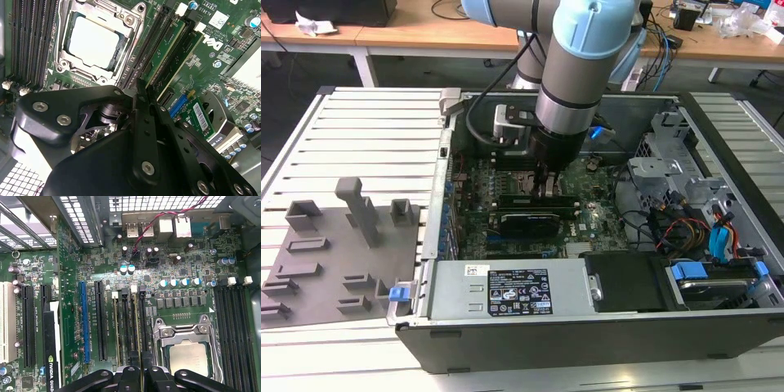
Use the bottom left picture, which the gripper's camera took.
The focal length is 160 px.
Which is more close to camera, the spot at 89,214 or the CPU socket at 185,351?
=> the spot at 89,214
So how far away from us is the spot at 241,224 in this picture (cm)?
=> 20 cm
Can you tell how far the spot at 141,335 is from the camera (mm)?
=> 185 mm
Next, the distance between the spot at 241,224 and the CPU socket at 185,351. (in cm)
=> 18 cm
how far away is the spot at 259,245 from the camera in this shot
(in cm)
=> 18 cm
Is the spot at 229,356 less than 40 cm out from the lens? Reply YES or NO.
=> YES
